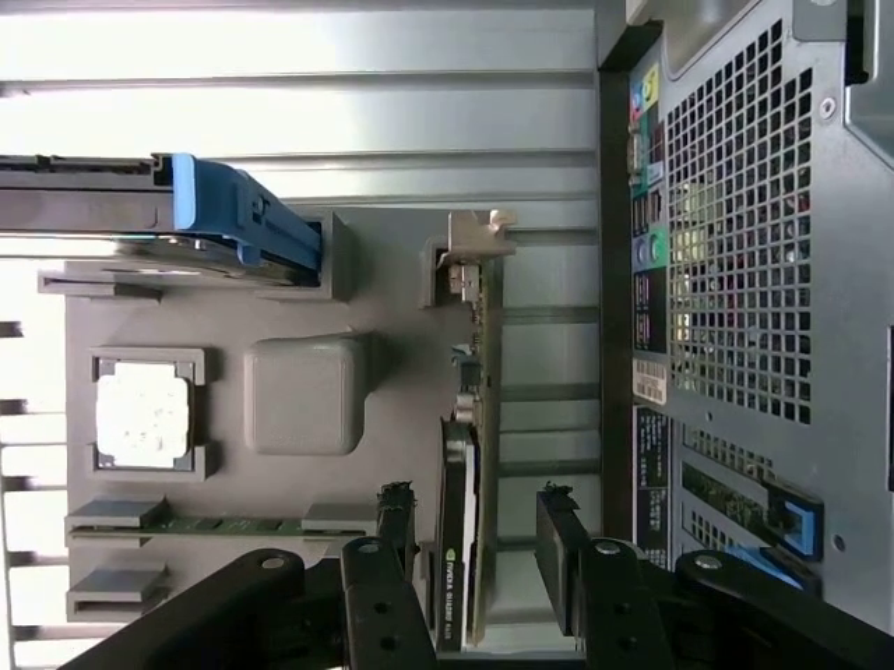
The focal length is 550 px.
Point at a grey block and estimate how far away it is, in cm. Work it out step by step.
Location: (299, 394)
Opposite edges: (245, 395), (366, 395)
Size in pixels = 366 − 245 = 121 px
Physical size ≈ 3.0 cm
Depth = focal length × physical size ÷ size in pixels = 550 × 3.0 ÷ 121 = 13.6 cm
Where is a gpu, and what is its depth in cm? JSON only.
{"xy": [465, 475], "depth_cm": 20.3}
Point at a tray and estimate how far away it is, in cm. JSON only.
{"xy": [377, 295], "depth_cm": 27.5}
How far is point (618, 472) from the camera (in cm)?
27.0
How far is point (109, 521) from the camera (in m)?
0.252
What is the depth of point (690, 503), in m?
0.252
